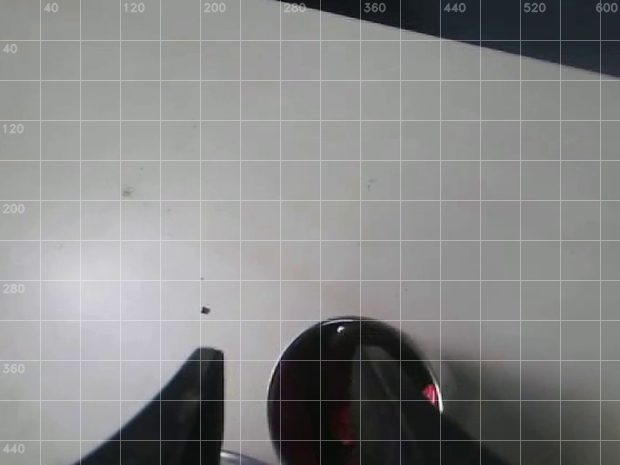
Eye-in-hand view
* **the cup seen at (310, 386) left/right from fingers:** 0.4 inches to the right
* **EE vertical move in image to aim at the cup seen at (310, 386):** Down
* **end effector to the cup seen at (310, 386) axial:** 3.6 inches
